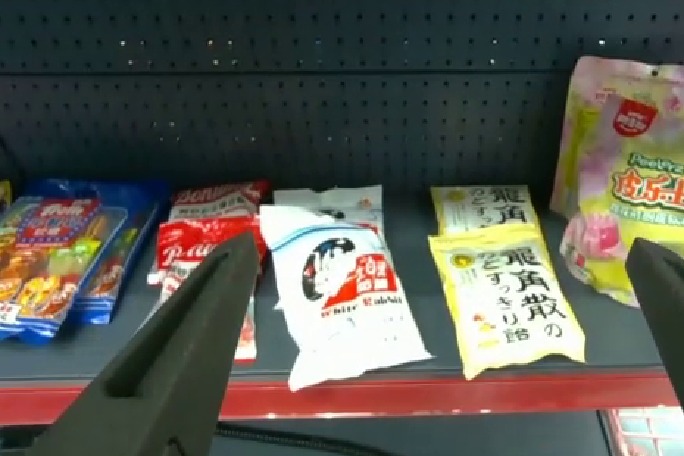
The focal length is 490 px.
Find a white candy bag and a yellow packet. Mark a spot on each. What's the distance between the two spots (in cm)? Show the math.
White candy bag: pixel (349, 318), depth ≈ 44.0 cm
Yellow packet: pixel (517, 324), depth ≈ 46.3 cm
Difference across the image ≈ 15.8 cm
Depth difference = 46.3 − 44.0 = 2.3 cm
Total distance = √(difference across the image² + depth difference²) = √(15.8² + 2.3²) = 16.0 cm
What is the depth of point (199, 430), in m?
0.092
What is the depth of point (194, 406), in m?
0.090
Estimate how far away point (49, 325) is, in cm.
44.8
